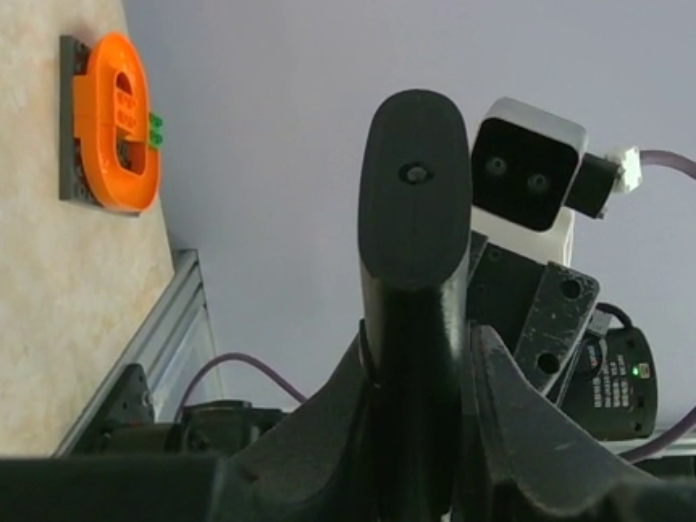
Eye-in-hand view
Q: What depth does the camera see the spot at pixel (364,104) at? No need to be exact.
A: 30 inches
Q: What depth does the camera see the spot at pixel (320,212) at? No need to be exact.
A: 32 inches
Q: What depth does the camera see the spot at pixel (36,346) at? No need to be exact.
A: 20 inches
